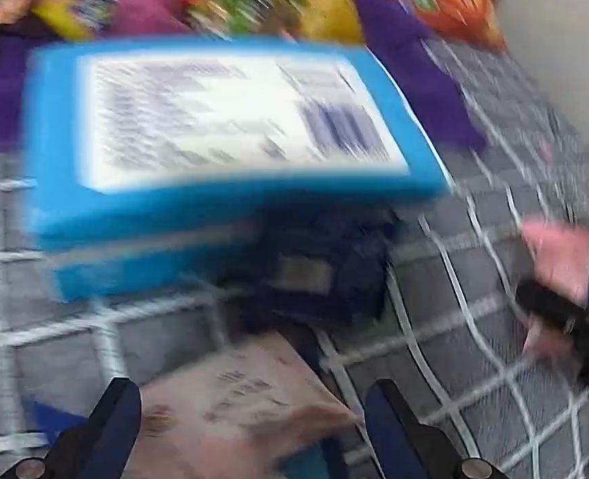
Query: How far does the spot at (155, 260) lie from the point of view of this shot? Answer in a sentence.
Result: The estimated depth of the spot at (155, 260) from the camera is 0.137 m.
Query: How far does the spot at (46, 205) lie from the point of view of this shot? Answer in a sentence.
Result: The estimated depth of the spot at (46, 205) from the camera is 0.102 m.
Query: How far does the spot at (108, 34) lie from the point of view of this shot? Answer in a sentence.
Result: The estimated depth of the spot at (108, 34) from the camera is 0.162 m.
Query: How far does the spot at (357, 156) lie from the point of view of this shot? Answer in a sentence.
Result: The estimated depth of the spot at (357, 156) from the camera is 0.147 m.
Query: How far does the spot at (319, 255) lie from the point of view of this shot? Answer in a sentence.
Result: The estimated depth of the spot at (319, 255) from the camera is 0.145 m.
Query: How far does the spot at (302, 175) lie from the point of view of this shot? Answer in a sentence.
Result: The estimated depth of the spot at (302, 175) from the camera is 0.135 m.
Query: Estimate depth: the spot at (240, 57). Answer in a sentence.
Result: The photo places the spot at (240, 57) at a depth of 0.155 m.
Query: distance the spot at (155, 260) and the spot at (319, 255)
Answer in a sentence.
Result: The distance of the spot at (155, 260) from the spot at (319, 255) is about 0.056 m.
